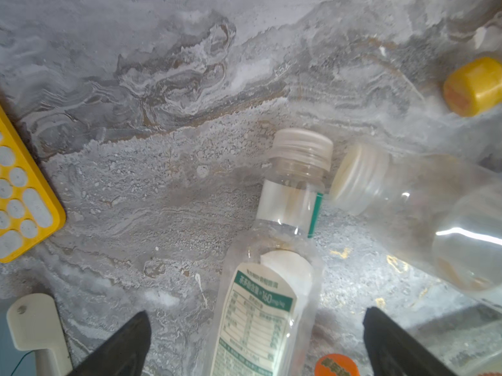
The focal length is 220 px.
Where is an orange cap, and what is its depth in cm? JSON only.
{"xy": [335, 368], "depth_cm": 14.7}
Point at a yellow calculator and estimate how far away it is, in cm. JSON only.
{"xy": [4, 195], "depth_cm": 19.3}
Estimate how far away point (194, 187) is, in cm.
18.3
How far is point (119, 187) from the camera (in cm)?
19.1
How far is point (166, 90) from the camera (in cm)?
17.9
